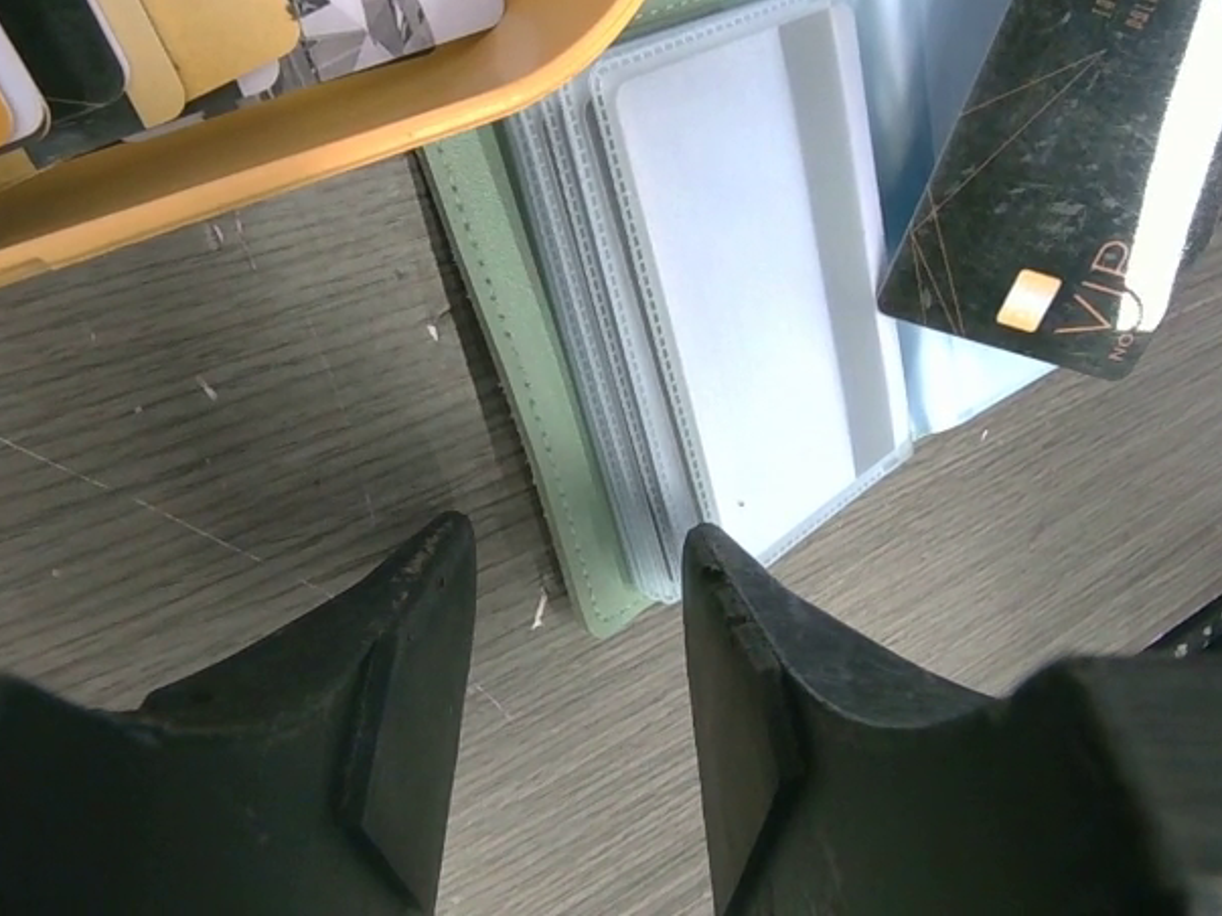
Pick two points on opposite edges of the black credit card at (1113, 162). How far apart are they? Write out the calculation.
Real span ~ 4.9 cm
Edges: (976, 77), (1214, 224)
Apparent span = sqrt((1214 - 976)**2 + (224 - 77)**2) = 280 px
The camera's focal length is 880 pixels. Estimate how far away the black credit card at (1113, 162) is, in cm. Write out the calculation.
Depth = focal length * real span / apparent span = 880 * 4.9 / 280 = 15.4 cm
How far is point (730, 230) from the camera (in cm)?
14.1
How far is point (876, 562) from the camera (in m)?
0.21
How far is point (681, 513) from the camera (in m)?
0.15
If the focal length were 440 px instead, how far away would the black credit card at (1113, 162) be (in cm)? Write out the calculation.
Depth = focal length * real span / apparent span = 440 * 4.9 / 280 = 7.7 cm
